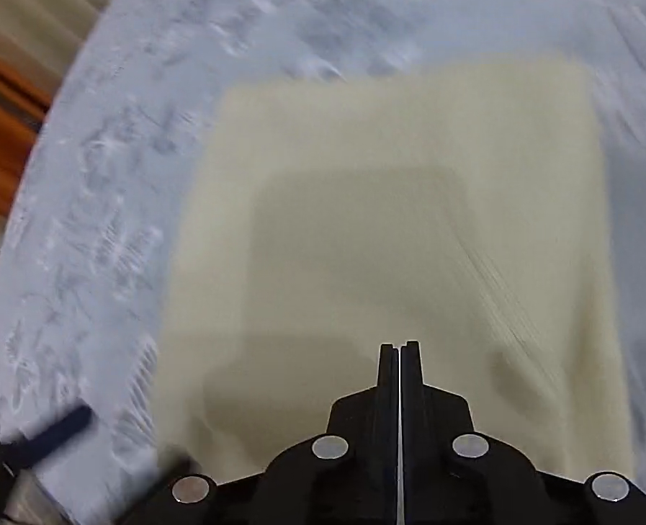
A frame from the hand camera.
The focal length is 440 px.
In this picture, how far from the camera is pixel (537, 24)?
1: 0.264 metres
2: 0.119 metres
3: 0.177 metres
Answer:
1
In this picture, how far from the camera is pixel (218, 52)?
1: 0.921 metres
2: 0.454 metres
Answer:
2
In this picture, how far from the camera is pixel (345, 33)?
1: 0.776 metres
2: 1.671 metres
3: 3.600 metres
4: 0.360 metres
Answer:
4
In this picture, how far from the camera is pixel (27, 297)?
1: 0.773 metres
2: 0.329 metres
3: 0.504 metres
4: 0.215 metres
Answer:
3
In this picture, how far from the camera is pixel (191, 95)?
1: 0.908 metres
2: 0.445 metres
Answer:
2
In this picture, how far from the camera is pixel (61, 221)?
1: 2.382 metres
2: 0.507 metres
3: 1.099 metres
Answer:
2
